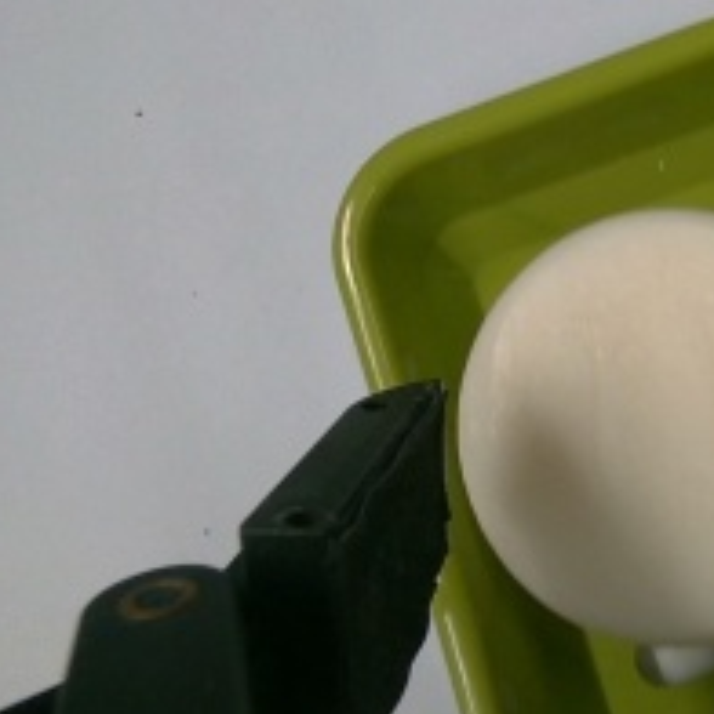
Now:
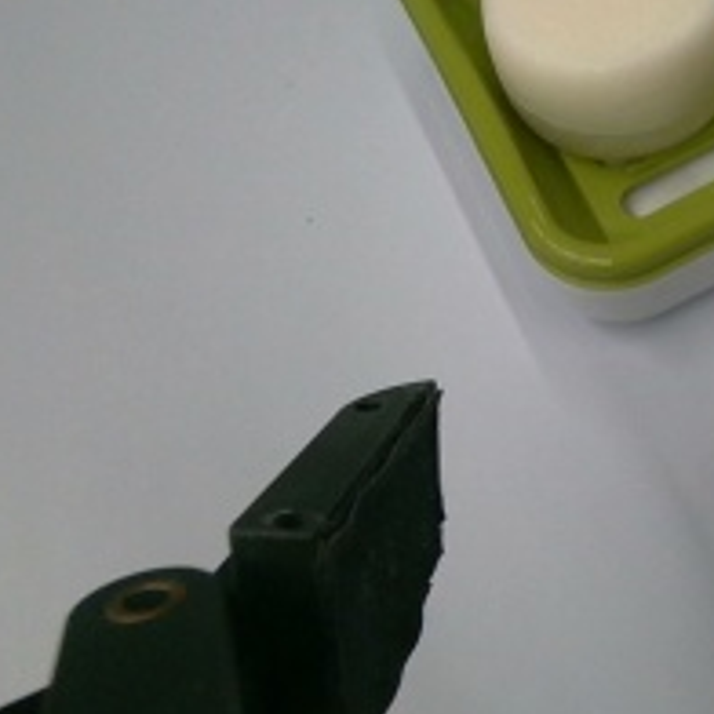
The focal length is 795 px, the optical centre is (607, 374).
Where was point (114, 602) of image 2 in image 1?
on the gripper
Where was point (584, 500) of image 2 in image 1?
out of view
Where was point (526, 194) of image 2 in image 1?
out of view
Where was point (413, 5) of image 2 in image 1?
[362, 331]
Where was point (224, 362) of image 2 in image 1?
hidden
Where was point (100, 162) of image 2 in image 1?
out of view
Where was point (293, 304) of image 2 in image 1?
hidden
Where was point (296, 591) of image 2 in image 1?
on the gripper
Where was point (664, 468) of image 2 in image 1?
out of view
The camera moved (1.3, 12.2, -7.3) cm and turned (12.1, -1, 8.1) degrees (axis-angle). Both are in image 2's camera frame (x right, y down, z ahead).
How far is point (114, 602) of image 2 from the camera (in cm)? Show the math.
In image 1: it moves with the camera, so can't triangulate
Depth ≈ 6.6 cm
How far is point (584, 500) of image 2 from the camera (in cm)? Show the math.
In image 1: out of view, so can't triangulate
Depth ≈ 19.1 cm
